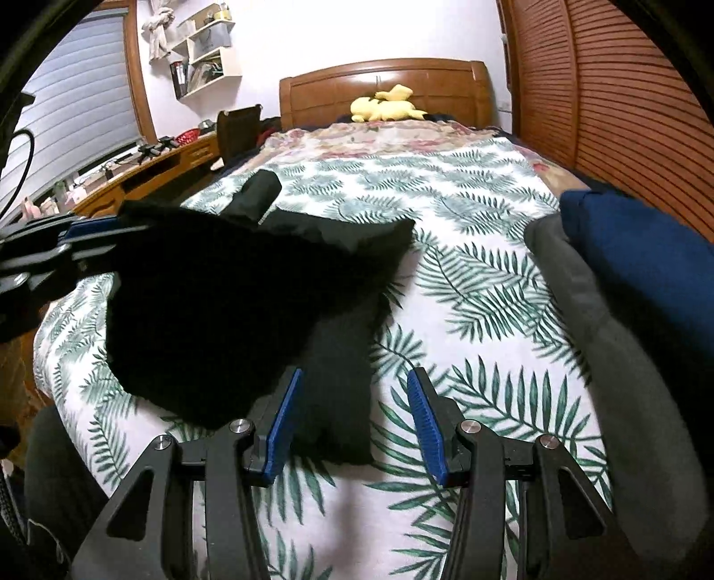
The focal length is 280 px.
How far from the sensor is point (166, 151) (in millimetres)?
1249

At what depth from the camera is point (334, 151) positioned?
1.065m

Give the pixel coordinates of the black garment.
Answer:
(232, 308)

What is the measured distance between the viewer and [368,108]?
4.436 feet

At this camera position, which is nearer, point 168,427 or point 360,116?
point 168,427

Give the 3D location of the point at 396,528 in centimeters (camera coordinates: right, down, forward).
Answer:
(2.1, 13.0, 12.1)

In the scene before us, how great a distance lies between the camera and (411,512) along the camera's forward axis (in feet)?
0.420

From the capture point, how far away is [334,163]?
0.821m

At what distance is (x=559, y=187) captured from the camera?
42.7 cm

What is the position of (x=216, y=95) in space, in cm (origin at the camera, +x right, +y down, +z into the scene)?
(-116.8, -169.5, 154.6)

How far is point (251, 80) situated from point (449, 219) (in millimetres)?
2138

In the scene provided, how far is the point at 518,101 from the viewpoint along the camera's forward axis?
104.5 cm

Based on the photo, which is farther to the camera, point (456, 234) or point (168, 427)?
point (456, 234)

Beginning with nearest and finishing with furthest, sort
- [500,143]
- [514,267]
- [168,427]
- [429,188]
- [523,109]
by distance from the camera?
1. [168,427]
2. [514,267]
3. [429,188]
4. [500,143]
5. [523,109]

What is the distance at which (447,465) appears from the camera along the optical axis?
0.063 m

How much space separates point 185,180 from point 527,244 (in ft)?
6.142

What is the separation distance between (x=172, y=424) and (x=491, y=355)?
27.4 cm

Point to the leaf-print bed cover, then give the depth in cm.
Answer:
[481,286], 27.6 cm

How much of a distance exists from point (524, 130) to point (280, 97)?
1.627 metres
